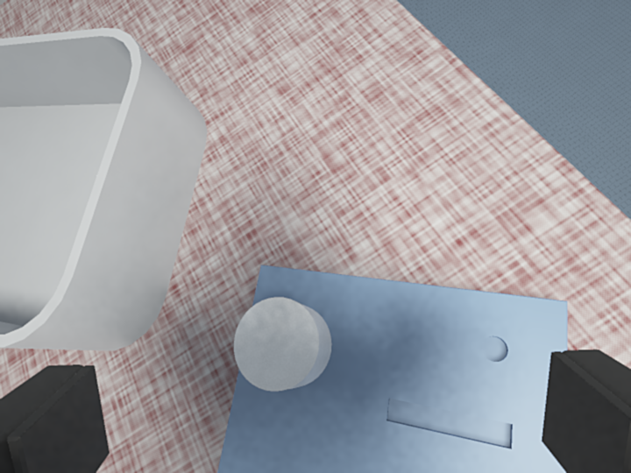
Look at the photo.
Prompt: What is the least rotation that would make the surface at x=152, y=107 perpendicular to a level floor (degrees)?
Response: 0 degrees

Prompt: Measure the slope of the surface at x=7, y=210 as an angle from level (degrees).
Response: 0 degrees

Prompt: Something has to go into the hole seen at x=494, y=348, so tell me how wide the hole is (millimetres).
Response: 12 millimeters

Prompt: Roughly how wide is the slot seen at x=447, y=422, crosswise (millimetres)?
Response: 11 millimeters

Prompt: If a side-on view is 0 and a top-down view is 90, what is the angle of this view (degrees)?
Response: 67 degrees

